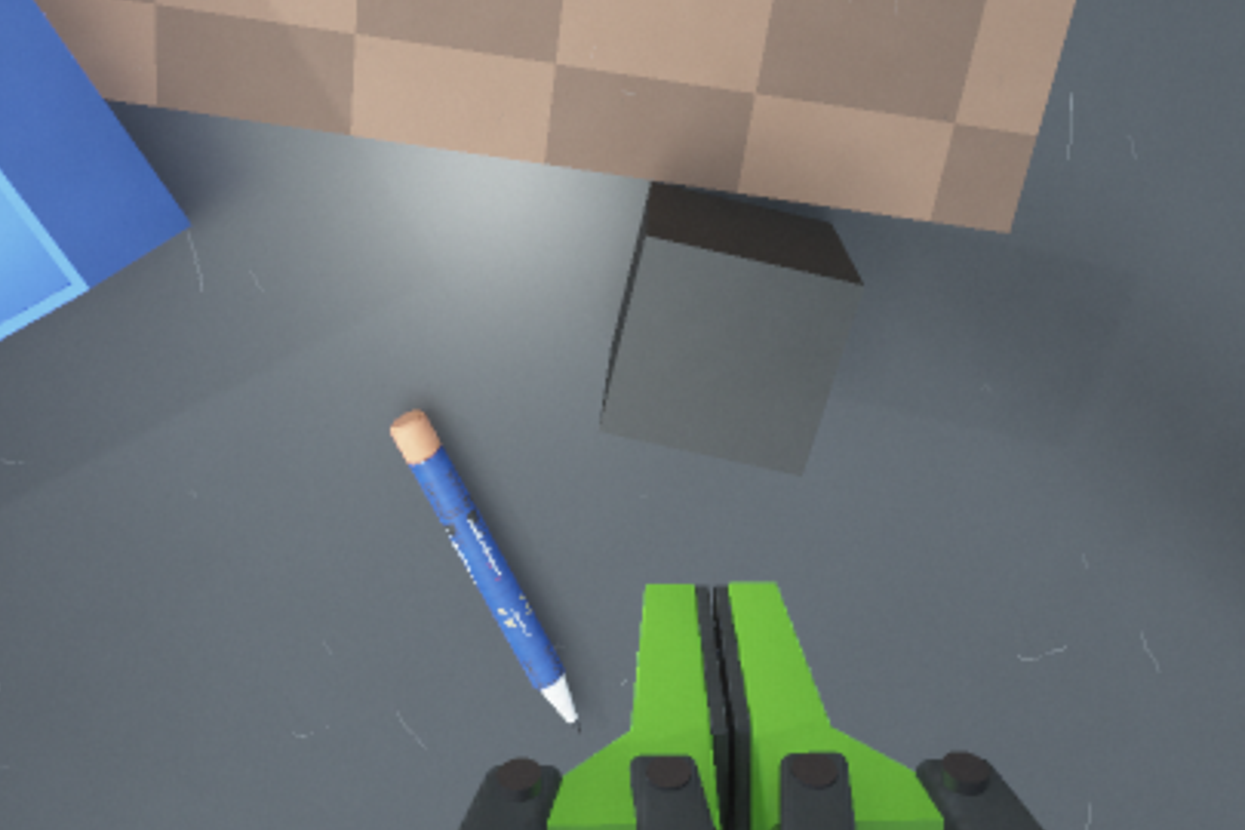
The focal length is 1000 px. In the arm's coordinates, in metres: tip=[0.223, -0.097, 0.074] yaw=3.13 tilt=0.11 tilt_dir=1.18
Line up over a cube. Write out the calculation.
Cube: pixel (730, 330)
Where the gripper would land: (697, 375)
Error right in the picture ≈ 0.007 m
Error up in the picture ≈ 0.011 m
Picture right, in the arm's axes = (cos(yaw), sin(yaw)) = (cos(3.13), sin(3.13)) = (-1.000, 0.012)
Picture up, in the arm's axes = (-sin(yaw), cos(yaw)) = (-0.012, -1.000)
Move = error right · picture right + error up · picture up = 0.007 · (-1.000, 0.012) + 0.011 · (-0.012, -1.000) = (-0.007, -0.011) m
New position = tip + move = (0.223, -0.097) + (-0.007, -0.011) = (0.216, -0.108) m
Distance to move = √((-0.007)² + (-0.011)²) = 0.013 m
Lined up already (within 0.02 m)? 0.013 < 0.02, so yes
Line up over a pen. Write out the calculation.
Pen: pixel (484, 557)
Where the gripper would land: (697, 375)
Error right in the picture ≈ -0.063 m
Error up in the picture ≈ -0.078 m
Picture right, in the arm's axes = (cos(yaw), sin(yaw)) = (cos(3.13), sin(3.13)) = (-1.000, 0.012)
Picture up, in the arm's axes = (-sin(yaw), cos(yaw)) = (-0.012, -1.000)
Move = error right · picture right + error up · picture up = -0.063 · (-1.000, 0.012) + (-0.078) · (-0.012, -1.000) = (0.064, 0.077) m
New position = tip + move = (0.223, -0.097) + (0.064, 0.077) = (0.287, -0.020) m
Distance to move = √(0.064² + 0.077²) = 0.100 m
Lined up already (within 0.02 m)? 0.100 ≥ 0.02, so no
